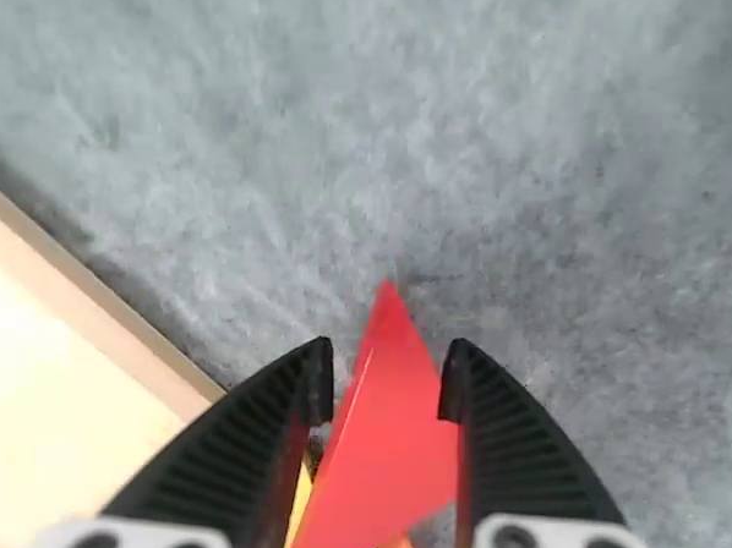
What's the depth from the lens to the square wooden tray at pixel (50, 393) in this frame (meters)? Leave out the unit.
0.151

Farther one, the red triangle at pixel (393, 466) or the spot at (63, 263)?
red triangle at pixel (393, 466)

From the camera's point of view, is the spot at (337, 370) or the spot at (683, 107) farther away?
spot at (337, 370)

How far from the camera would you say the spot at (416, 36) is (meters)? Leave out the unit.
0.124

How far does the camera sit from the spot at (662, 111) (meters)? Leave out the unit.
0.131

